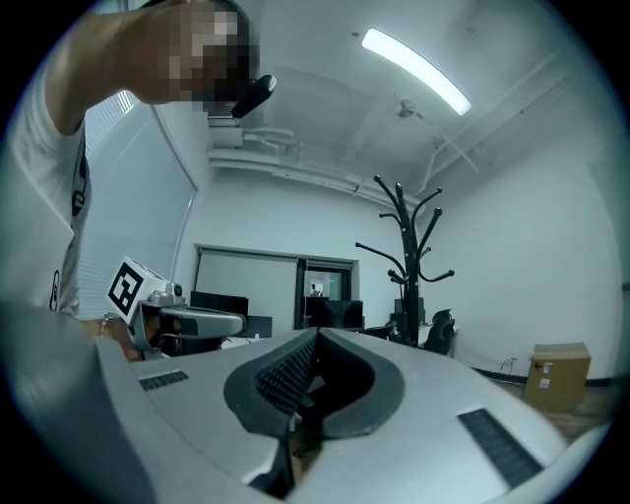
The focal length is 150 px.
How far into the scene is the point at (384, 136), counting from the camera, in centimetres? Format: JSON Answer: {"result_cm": 200.4}
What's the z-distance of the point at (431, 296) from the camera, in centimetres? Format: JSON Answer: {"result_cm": 235.4}
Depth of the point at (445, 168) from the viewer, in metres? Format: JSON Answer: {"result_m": 2.121}
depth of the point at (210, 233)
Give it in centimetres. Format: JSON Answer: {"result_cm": 179.7}
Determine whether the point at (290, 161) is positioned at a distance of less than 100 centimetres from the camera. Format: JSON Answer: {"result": false}
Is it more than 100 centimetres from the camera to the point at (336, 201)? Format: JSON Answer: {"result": true}
